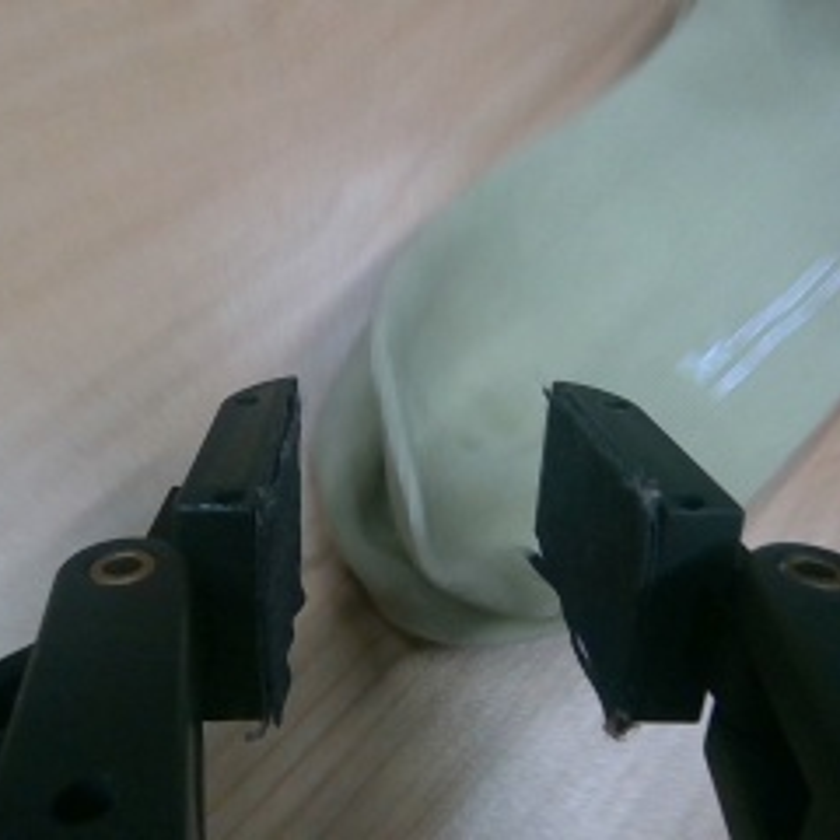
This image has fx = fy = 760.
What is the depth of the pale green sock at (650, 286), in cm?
15.6
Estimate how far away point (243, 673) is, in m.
0.077
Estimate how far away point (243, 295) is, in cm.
15.0
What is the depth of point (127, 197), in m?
0.157
